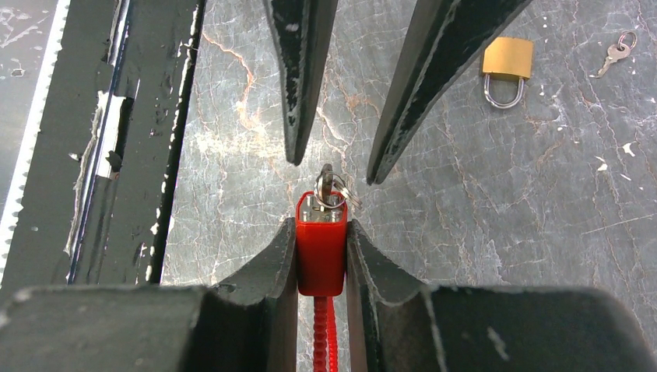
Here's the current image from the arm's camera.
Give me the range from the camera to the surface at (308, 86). About 93 millimetres.
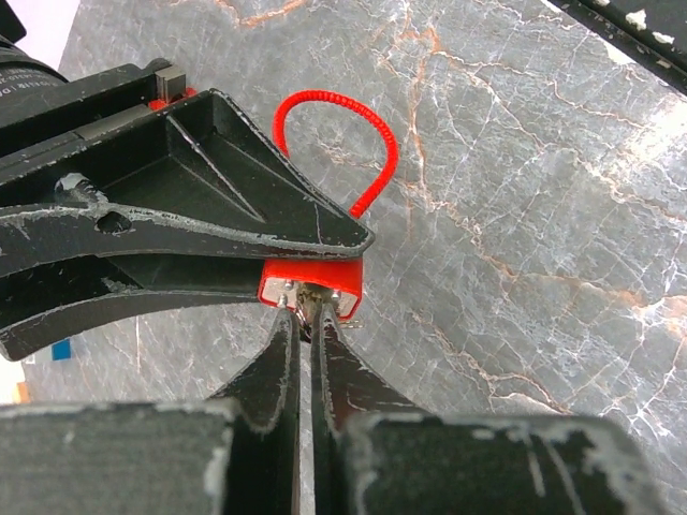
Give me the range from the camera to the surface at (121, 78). About 151 millimetres.
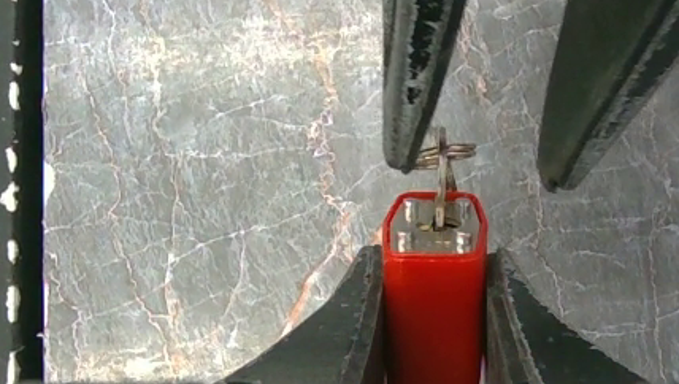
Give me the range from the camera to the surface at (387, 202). About 215 millimetres.
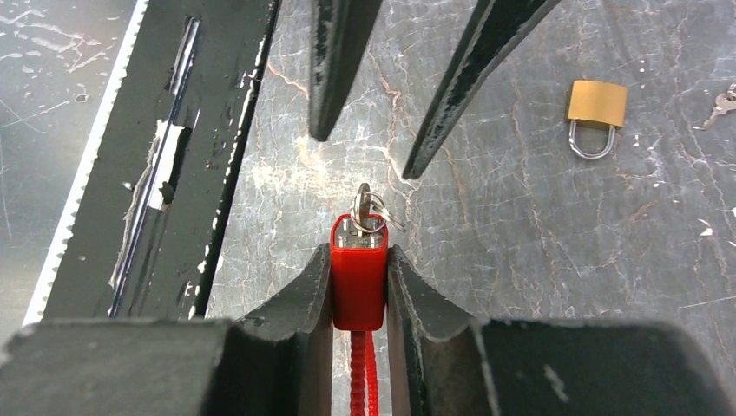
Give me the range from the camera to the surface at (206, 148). About 296 millimetres.
